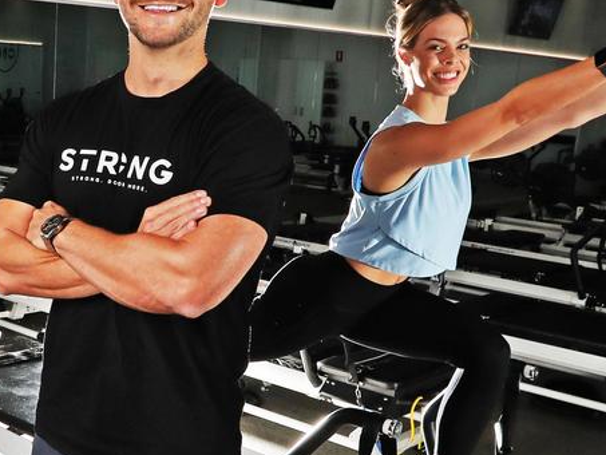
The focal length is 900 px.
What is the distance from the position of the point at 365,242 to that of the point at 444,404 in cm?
49

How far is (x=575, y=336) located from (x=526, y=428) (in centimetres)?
52

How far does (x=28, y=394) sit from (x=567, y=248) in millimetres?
6237

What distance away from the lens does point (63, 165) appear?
5.31 feet

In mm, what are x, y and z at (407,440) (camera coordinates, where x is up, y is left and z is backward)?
(-974, -448, -4320)

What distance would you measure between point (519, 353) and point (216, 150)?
384cm

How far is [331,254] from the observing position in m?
2.73

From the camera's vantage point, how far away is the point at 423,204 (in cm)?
254

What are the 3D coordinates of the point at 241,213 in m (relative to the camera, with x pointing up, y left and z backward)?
(0.02, 0.10, -1.49)

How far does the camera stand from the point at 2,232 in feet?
5.23

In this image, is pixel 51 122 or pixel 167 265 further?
pixel 51 122

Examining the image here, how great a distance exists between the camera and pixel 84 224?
1495mm

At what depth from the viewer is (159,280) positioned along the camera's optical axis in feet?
4.62

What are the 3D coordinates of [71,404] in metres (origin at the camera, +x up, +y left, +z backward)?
(-0.32, 0.42, -1.58)

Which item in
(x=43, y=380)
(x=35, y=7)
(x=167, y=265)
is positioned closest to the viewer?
(x=167, y=265)

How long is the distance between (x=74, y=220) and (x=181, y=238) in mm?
205

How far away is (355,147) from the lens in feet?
33.5

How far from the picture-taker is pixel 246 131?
1.51m

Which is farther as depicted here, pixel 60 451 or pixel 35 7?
pixel 35 7

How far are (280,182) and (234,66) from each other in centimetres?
744

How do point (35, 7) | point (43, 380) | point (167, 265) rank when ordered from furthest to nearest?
point (35, 7), point (43, 380), point (167, 265)

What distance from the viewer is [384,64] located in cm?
1033
